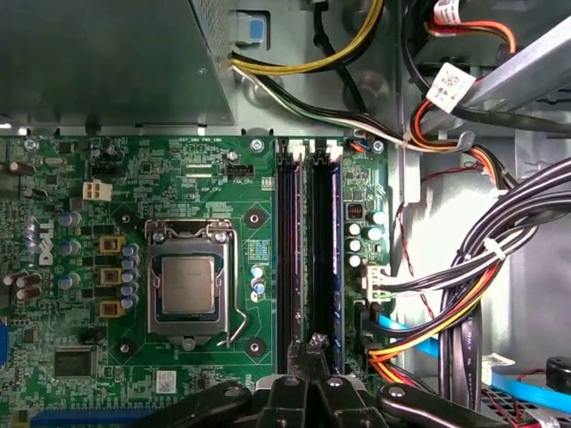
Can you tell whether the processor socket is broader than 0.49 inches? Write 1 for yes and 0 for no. 1
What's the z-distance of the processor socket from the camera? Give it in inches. Approximately 7.9 inches
